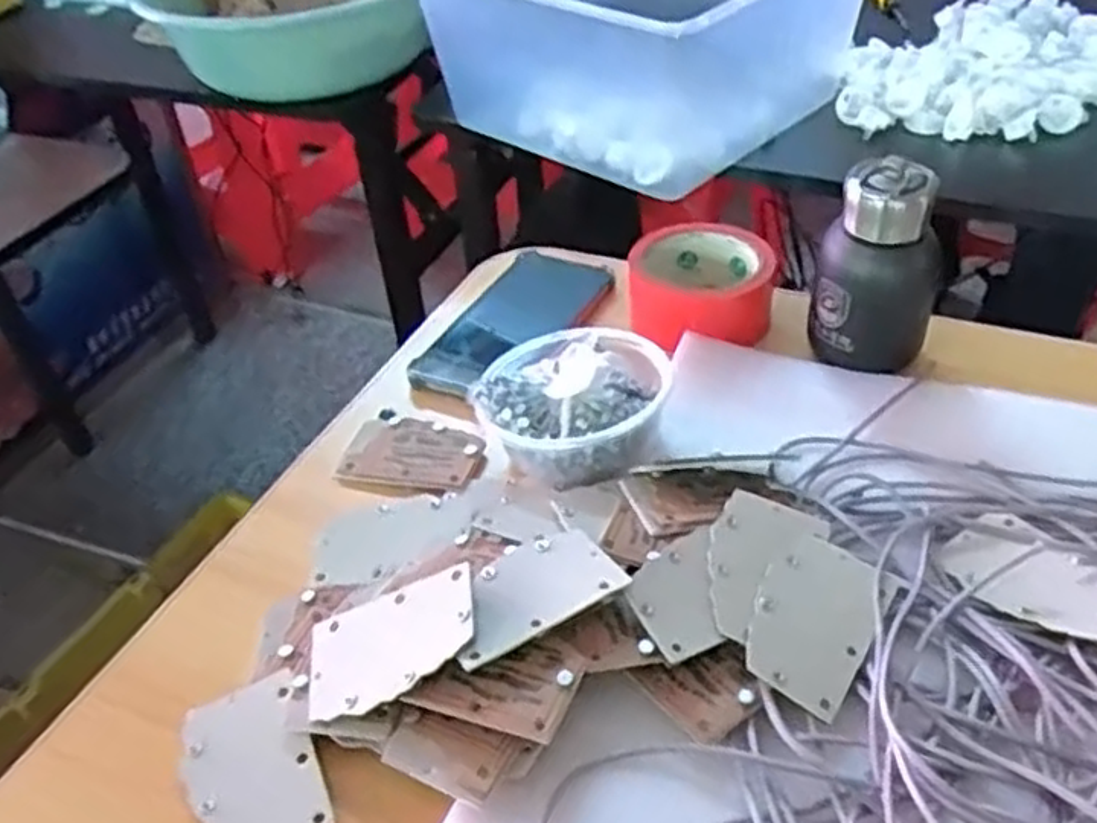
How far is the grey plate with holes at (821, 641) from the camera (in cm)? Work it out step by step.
Opposite edges: (849, 552), (780, 693)
Real size ≈ 7.4 cm
Size in pixels = √((849 - 780)² + (693 - 552)²) = 157 px
Focal length ≈ 980 px
Depth = focal length × real size / size in pixels = 980 × 7.4 / 157 = 46.2 cm
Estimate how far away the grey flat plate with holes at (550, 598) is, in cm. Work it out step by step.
Opposite edges: (456, 660), (621, 566)
Real size ≈ 8.9 cm
Size in pixels = √((621 - 456)² + (660 - 566)²) = 190 px
Depth = focal length × real size / size in pixels = 980 × 8.9 / 190 = 45.9 cm
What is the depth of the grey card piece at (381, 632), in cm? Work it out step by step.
Opposite edges: (308, 681), (473, 612)
Real size ≈ 8.2 cm
Size in pixels = √((473 - 308)² + (681 - 612)²) = 179 px
Depth = focal length × real size / size in pixels = 980 × 8.2 / 179 = 44.9 cm
